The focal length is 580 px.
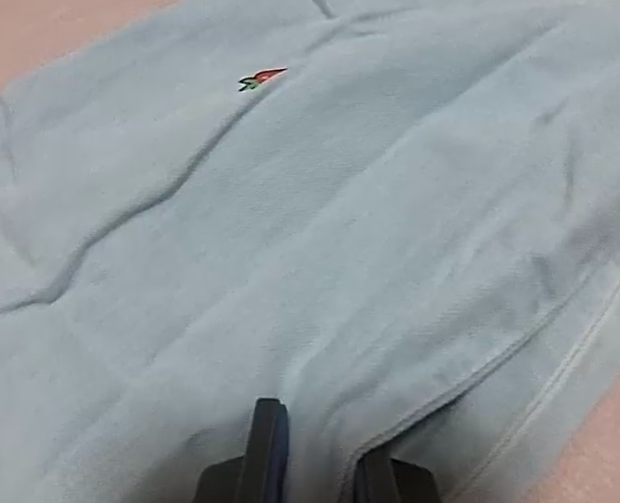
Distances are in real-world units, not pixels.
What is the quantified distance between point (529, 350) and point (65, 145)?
14.1cm

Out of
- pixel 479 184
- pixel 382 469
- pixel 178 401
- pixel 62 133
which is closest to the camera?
pixel 382 469

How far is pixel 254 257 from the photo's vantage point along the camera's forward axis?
5.38 inches

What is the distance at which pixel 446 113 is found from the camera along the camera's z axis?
158mm

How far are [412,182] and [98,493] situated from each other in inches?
4.11

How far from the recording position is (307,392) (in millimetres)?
116

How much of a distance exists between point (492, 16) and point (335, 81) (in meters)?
0.068

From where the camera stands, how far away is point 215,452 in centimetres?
11.2

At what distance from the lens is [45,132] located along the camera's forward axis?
16.7cm

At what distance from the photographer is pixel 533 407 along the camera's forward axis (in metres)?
0.113

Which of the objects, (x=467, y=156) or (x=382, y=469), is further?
(x=467, y=156)

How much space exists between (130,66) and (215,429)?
5.02 inches

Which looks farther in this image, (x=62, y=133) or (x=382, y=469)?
(x=62, y=133)

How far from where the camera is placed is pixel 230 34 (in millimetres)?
188

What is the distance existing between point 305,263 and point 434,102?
65 mm

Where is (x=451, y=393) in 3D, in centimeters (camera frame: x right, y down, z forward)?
(2.9, 2.9, 11.4)

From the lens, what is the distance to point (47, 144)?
0.539 feet

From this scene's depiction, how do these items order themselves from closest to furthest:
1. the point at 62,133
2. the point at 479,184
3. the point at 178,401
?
the point at 178,401, the point at 479,184, the point at 62,133

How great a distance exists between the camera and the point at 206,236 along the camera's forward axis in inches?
5.56

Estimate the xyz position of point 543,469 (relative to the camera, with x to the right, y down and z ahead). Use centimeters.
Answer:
(4.8, 4.5, 10.7)

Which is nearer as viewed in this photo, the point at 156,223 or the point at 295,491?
the point at 295,491

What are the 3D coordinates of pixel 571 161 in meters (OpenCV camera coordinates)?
(0.071, -0.025, 0.144)

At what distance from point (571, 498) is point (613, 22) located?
0.557ft
